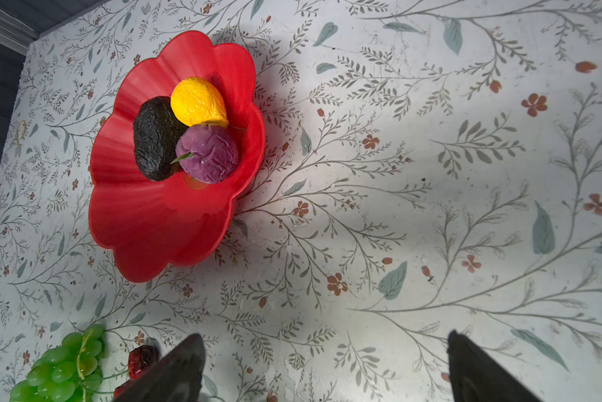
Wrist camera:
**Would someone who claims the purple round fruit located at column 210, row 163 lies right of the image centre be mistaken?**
Yes

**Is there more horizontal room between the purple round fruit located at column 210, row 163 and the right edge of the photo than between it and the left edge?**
Yes

